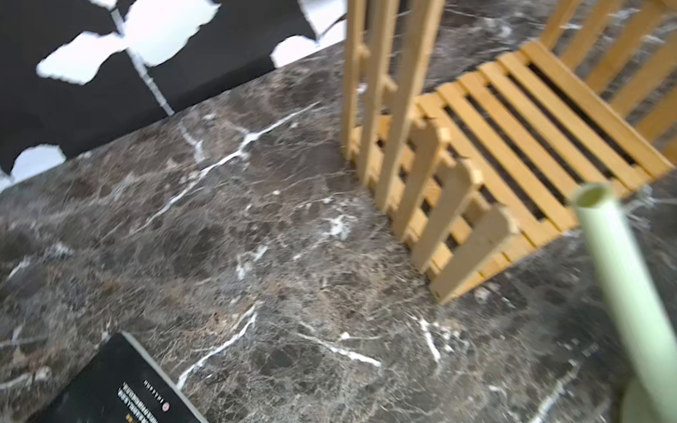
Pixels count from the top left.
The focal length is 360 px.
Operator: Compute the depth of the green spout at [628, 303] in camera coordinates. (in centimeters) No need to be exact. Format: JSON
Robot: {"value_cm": 22}
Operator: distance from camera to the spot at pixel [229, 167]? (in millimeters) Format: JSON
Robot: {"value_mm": 446}
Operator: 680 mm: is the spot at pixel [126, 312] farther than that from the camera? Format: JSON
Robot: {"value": false}
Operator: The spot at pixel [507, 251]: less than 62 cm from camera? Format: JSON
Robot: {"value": true}
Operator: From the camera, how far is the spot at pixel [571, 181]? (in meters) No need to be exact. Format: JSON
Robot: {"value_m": 0.42}
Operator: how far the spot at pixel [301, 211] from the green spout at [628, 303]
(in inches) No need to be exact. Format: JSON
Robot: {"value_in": 12}
